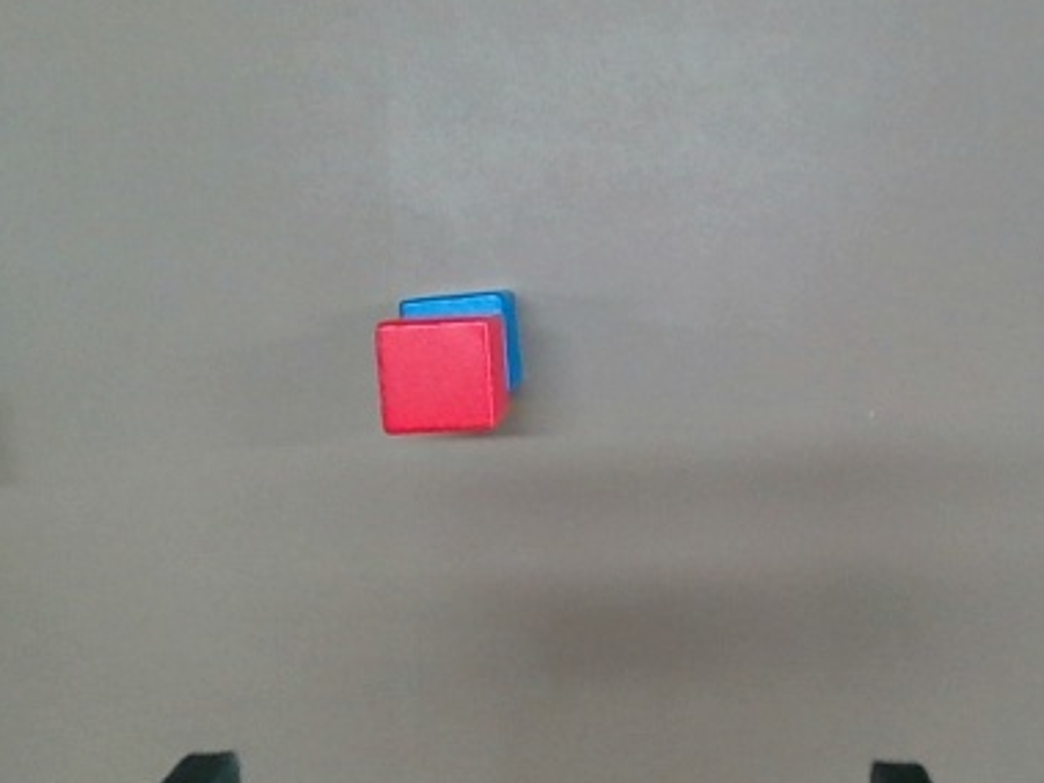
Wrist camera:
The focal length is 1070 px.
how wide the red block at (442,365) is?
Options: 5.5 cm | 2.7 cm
5.5 cm
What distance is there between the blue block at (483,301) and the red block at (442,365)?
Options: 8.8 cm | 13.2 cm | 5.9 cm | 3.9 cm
5.9 cm
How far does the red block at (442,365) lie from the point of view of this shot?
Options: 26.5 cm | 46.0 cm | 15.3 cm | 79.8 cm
46.0 cm
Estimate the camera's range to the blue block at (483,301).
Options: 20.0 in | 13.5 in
20.0 in
